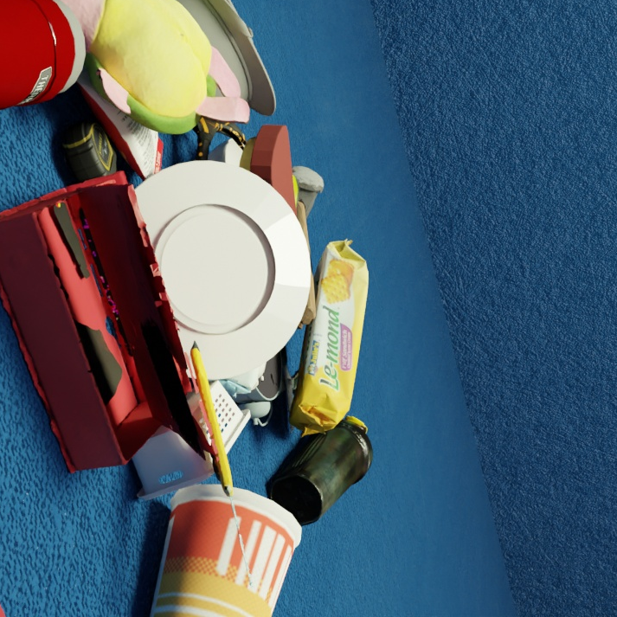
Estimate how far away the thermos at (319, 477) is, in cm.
106.4
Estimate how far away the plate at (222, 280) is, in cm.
75.0
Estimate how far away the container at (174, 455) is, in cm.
73.4
